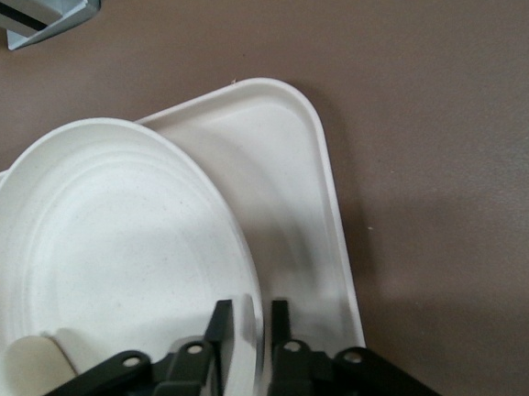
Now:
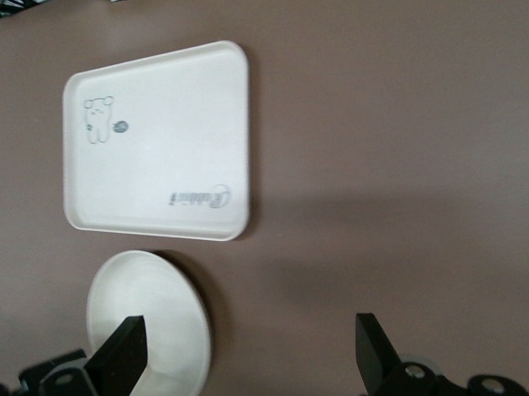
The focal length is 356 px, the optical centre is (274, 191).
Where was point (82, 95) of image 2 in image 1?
out of view
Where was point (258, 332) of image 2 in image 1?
out of view
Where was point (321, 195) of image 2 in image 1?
out of view
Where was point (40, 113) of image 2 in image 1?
out of view
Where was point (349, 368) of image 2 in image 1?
out of view
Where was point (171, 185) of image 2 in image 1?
out of view
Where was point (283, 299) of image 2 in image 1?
out of view
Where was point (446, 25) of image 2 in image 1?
out of view
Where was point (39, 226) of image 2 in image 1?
out of view
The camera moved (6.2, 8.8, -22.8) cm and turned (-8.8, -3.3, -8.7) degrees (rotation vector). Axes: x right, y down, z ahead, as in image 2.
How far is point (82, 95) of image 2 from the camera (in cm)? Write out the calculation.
In image 1: out of view, so can't triangulate
Depth by eye ≈ 50.4 cm
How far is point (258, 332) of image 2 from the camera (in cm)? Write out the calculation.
In image 1: out of view, so can't triangulate
Depth by eye ≈ 38.9 cm
